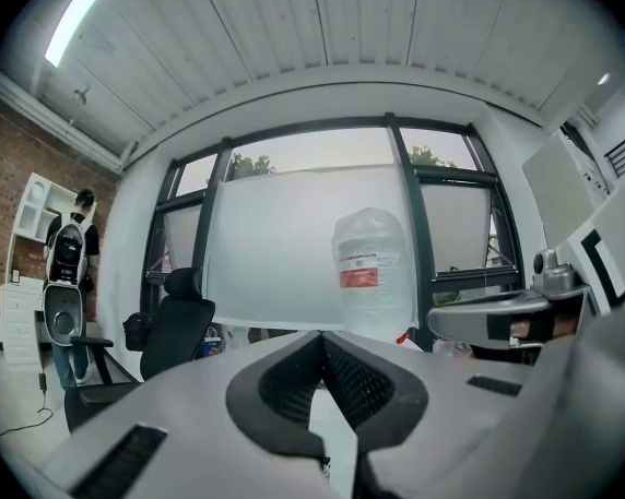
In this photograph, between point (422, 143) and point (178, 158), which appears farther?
point (178, 158)

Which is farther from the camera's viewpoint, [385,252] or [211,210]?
[211,210]

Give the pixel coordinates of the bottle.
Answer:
[372, 272]

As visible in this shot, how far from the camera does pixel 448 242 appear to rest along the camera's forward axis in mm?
1011

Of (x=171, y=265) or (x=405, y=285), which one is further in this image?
(x=171, y=265)

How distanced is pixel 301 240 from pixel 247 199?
63.9 cm

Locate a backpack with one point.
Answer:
[69,257]

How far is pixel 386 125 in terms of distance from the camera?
49.05 inches

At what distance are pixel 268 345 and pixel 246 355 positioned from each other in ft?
0.051

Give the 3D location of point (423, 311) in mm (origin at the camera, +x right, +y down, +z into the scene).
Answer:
(670, 381, 846)

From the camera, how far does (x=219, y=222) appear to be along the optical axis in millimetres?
1387

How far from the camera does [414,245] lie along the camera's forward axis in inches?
37.94

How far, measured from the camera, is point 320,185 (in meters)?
1.248

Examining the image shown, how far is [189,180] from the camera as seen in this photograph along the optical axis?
65.91 inches

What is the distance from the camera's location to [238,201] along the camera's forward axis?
1385mm

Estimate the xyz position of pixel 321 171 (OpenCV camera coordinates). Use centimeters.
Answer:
(7.1, -63.3, 127.0)

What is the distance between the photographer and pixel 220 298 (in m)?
1.251

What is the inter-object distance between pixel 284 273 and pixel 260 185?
80.7cm

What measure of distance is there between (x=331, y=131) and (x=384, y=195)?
85.8cm
